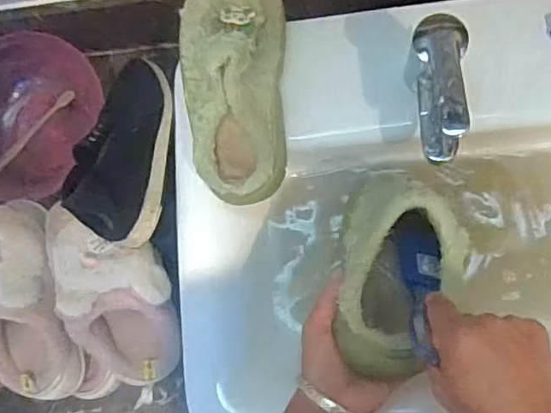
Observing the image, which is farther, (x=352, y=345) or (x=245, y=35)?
(x=245, y=35)

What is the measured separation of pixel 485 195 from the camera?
606 mm

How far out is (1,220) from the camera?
0.638 meters

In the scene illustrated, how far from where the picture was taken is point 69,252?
1.913 feet

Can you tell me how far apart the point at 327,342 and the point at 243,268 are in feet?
0.586

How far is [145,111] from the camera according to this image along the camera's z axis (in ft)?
1.992

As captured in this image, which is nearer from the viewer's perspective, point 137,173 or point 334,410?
point 334,410

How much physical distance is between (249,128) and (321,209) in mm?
134

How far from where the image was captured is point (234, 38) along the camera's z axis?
22.10 inches

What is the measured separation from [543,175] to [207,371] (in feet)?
1.322

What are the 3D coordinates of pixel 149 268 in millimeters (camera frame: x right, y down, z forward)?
(-128, 65, 601)

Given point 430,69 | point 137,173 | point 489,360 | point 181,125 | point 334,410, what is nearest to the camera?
point 489,360

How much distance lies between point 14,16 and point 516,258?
645 mm

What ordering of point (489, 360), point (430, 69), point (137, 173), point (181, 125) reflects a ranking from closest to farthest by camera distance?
point (489, 360), point (430, 69), point (137, 173), point (181, 125)

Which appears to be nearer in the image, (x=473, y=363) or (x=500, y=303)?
(x=473, y=363)

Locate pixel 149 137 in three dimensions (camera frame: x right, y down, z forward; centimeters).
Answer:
(-12.2, -6.6, 59.1)

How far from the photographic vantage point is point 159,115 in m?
0.610

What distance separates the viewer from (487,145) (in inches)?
23.57

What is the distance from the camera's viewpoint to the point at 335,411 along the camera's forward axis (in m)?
0.426

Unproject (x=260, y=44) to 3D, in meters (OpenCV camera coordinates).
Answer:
(-0.012, -0.155, 0.585)

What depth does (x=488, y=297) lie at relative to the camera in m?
0.589

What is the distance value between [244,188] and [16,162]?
325mm

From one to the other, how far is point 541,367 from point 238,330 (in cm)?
32.0
